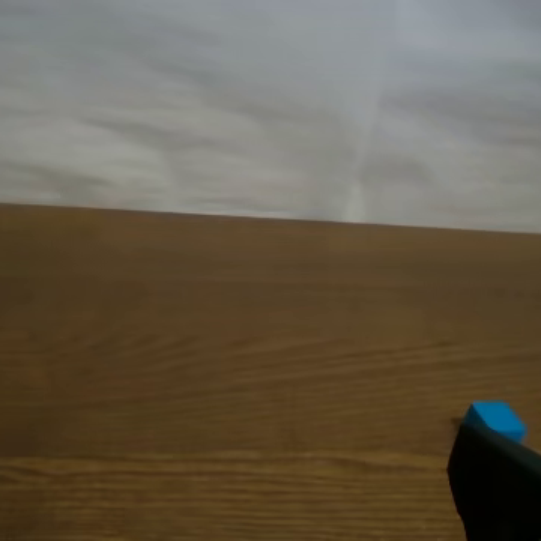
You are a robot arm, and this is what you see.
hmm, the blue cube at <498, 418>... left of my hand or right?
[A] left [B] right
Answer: [B] right
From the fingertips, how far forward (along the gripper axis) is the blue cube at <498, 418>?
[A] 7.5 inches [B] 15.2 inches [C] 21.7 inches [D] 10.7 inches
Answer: [A] 7.5 inches
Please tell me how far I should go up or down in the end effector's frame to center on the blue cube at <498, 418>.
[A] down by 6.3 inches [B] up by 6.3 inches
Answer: [A] down by 6.3 inches
